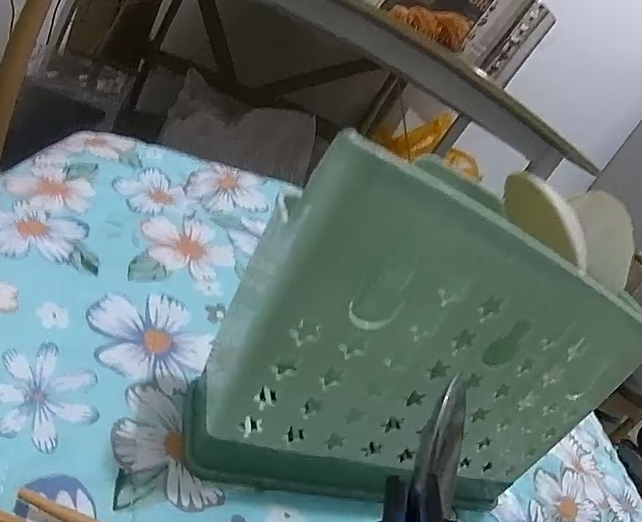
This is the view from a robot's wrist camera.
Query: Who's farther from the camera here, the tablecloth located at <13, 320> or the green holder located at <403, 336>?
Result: tablecloth
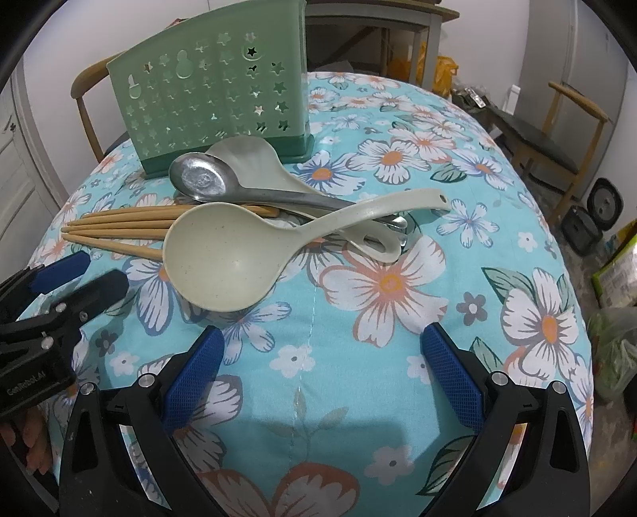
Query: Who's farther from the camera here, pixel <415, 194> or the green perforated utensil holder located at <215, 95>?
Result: green perforated utensil holder located at <215, 95>
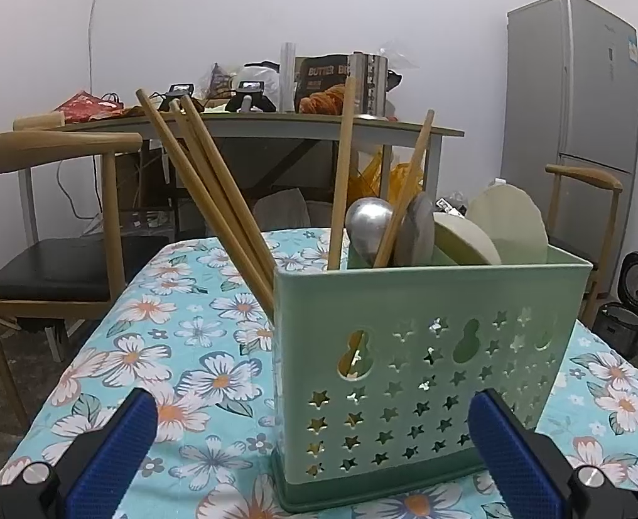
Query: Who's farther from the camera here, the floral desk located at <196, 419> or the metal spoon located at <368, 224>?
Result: floral desk
